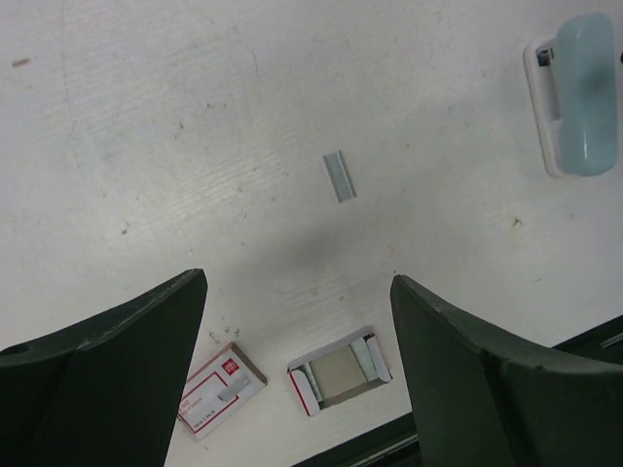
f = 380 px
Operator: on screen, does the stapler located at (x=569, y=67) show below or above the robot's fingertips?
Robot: Above.
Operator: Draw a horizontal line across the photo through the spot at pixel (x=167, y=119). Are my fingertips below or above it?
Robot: Below.
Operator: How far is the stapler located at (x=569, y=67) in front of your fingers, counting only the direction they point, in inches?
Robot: 6.5 in.
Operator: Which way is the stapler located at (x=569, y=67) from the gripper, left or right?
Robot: Right.
